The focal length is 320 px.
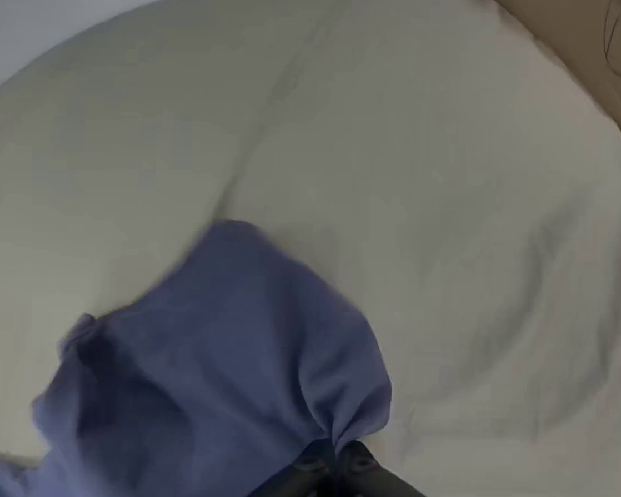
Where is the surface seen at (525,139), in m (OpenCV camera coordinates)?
(0.158, -0.091, 0.197)

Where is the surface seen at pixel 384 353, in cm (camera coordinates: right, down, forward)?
(3.1, 4.3, 12.2)

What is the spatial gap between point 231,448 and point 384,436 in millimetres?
65

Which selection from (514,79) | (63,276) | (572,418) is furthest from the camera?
(514,79)

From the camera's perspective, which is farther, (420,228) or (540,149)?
(540,149)

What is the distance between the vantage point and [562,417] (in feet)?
0.33

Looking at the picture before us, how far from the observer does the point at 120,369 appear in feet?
0.42

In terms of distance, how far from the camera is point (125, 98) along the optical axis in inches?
9.87

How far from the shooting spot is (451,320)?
0.13m

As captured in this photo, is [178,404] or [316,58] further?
[316,58]

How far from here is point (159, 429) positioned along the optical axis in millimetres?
116

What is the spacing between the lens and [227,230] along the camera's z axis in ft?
0.50

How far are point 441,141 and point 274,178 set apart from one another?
0.11m

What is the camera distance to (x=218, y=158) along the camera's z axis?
0.614 feet

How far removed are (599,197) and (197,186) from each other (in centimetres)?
27.7

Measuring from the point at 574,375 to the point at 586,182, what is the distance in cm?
15.5

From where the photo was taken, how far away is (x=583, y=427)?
0.315 feet

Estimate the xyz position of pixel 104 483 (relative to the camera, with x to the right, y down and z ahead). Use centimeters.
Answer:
(-9.8, 9.9, 9.6)

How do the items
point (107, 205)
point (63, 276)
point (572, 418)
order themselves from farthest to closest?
point (107, 205)
point (63, 276)
point (572, 418)

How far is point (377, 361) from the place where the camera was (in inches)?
4.64

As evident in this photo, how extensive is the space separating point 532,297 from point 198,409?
0.556ft

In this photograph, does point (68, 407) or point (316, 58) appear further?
point (316, 58)

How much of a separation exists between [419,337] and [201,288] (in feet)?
0.33
